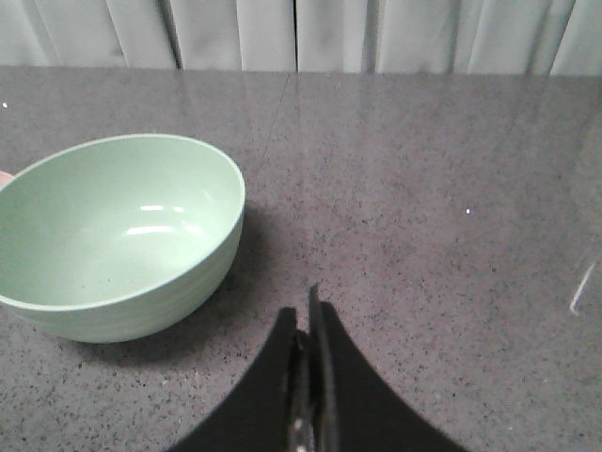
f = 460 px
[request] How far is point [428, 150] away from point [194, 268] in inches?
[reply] 14.1 inches.
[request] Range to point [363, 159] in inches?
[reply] 21.4 inches.
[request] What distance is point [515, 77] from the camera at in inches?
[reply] 27.1 inches.
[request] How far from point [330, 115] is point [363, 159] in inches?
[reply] 4.4 inches.
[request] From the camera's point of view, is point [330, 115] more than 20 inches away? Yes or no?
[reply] Yes.
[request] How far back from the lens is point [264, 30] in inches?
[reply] 27.5 inches.
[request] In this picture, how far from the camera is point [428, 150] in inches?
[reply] 21.8 inches.
